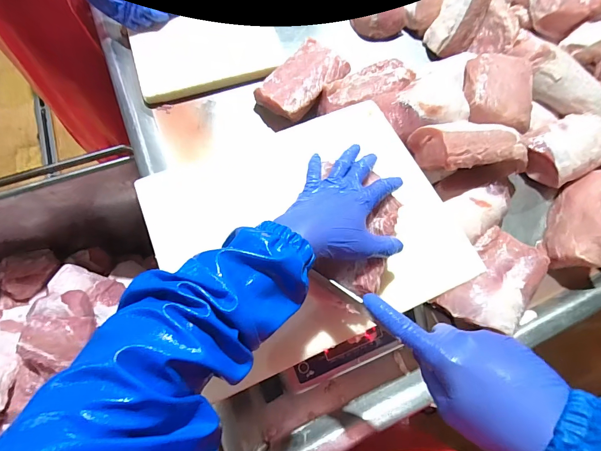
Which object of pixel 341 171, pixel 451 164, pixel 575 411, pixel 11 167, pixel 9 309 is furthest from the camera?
pixel 11 167

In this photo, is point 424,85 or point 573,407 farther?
point 424,85

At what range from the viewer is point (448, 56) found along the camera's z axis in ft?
2.395

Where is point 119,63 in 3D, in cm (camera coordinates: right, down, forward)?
(-36.5, -32.8, 70.7)

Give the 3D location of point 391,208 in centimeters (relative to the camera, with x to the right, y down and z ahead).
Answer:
(10.8, -2.0, 40.0)

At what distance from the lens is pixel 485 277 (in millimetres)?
520

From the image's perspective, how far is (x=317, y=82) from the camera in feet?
2.166

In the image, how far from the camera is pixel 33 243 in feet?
3.073

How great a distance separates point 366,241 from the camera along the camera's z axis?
34.8 centimetres

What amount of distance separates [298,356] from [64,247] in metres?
0.918

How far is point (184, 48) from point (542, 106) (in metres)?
0.723

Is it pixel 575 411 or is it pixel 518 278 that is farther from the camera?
pixel 518 278

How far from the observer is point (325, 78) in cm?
66.6

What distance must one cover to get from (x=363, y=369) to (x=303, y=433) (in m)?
0.120

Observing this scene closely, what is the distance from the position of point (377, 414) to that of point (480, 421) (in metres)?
0.258

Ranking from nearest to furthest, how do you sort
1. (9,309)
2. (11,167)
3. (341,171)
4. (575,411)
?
(575,411) → (341,171) → (9,309) → (11,167)

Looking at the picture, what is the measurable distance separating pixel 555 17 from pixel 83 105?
1.119 metres

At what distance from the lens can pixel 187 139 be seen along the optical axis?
65.3 centimetres

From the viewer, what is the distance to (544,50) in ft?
2.042

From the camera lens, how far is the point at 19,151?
1.529 metres

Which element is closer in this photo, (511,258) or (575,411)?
(575,411)

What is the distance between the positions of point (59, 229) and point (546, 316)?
3.742 feet

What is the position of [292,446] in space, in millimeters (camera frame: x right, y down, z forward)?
(-10, 295, 461)
